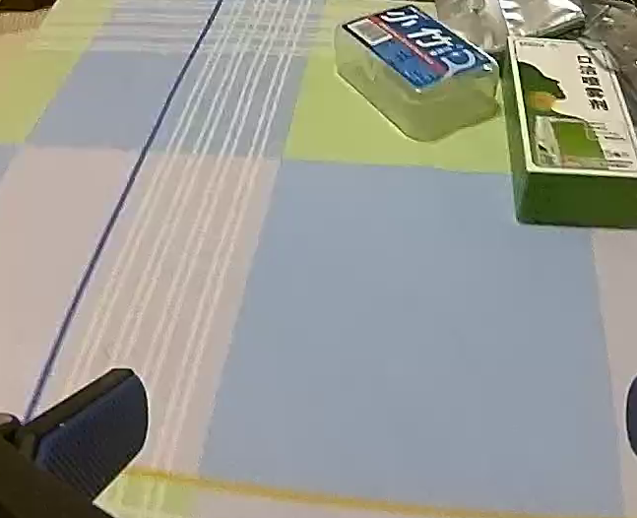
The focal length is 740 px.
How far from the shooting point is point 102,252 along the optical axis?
32.5cm

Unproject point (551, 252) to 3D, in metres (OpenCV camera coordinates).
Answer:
(0.102, -0.002, 0.311)

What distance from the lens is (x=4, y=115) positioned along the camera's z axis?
40.2 cm

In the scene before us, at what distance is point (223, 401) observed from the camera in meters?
0.272

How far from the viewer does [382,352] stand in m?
0.283

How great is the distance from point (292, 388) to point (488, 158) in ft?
0.520

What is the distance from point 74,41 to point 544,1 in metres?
0.298

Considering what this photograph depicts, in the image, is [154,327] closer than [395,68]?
Yes

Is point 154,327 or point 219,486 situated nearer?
point 219,486

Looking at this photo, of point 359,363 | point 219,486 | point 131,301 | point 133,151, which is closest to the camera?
point 219,486

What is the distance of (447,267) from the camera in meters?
0.310

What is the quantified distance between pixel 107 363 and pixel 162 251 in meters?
0.062

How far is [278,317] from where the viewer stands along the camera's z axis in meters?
0.297

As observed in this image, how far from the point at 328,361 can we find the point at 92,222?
0.138 metres

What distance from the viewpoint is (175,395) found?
0.274m

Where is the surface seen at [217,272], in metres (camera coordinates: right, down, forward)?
(-0.044, 0.006, 0.315)

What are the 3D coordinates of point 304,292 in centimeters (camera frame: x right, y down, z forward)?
(-0.6, 1.4, 30.5)

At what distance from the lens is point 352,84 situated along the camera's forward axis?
39.8cm

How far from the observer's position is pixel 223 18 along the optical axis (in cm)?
45.6

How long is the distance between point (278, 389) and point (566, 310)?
0.396ft

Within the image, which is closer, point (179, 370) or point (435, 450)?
point (435, 450)

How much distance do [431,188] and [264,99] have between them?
112 mm

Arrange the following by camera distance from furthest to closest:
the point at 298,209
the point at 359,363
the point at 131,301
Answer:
the point at 298,209
the point at 131,301
the point at 359,363
